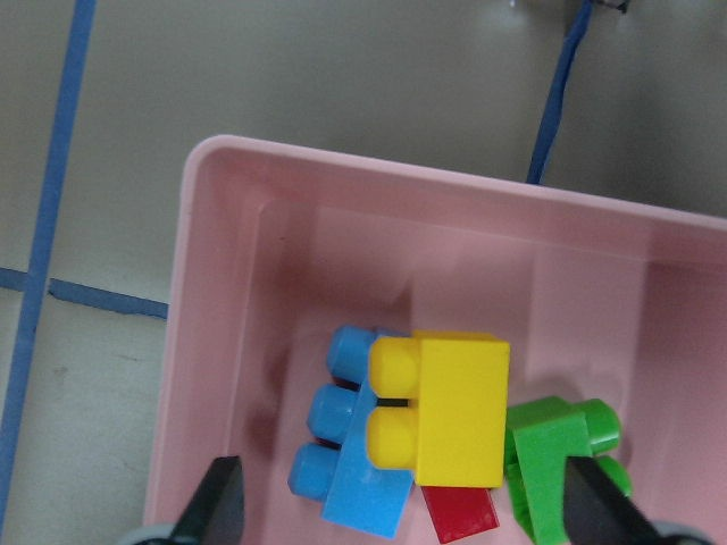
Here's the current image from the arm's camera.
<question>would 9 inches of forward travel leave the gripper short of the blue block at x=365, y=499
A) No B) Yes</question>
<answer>A</answer>
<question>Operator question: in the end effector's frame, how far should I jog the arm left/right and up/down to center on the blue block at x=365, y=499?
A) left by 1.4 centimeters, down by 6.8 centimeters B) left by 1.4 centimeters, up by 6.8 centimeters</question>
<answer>A</answer>
